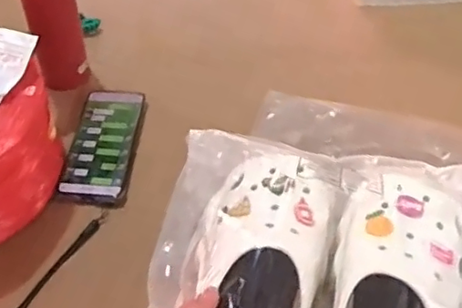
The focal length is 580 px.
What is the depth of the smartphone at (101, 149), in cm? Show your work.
Edge pixels: (117, 91), (90, 205)
Real size parallel to the image plane ≈ 13.9 cm
Size in pixels = √((117 - 90)² + (205 - 91)²) = 117 px
Distance from the camera = focal length × real size / size in pixels = 580 × 13.9 / 117 = 68.9 cm
